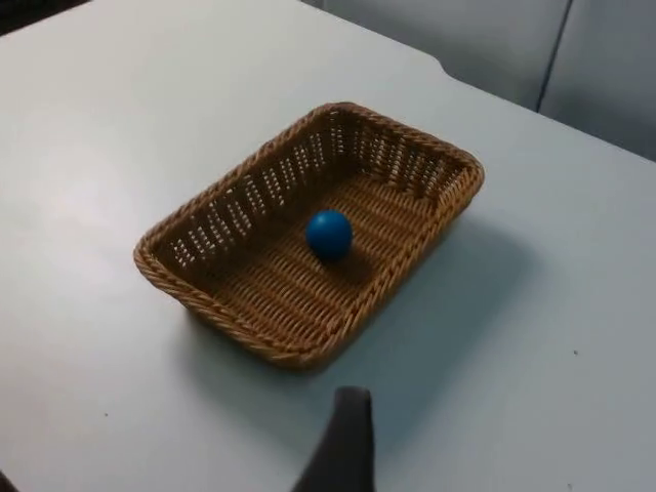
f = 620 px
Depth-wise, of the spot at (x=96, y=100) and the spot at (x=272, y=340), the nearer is the spot at (x=272, y=340).
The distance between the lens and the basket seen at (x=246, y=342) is 18.0 inches.
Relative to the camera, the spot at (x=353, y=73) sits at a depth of 32.8 inches.
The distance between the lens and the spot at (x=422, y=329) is 21.4 inches.
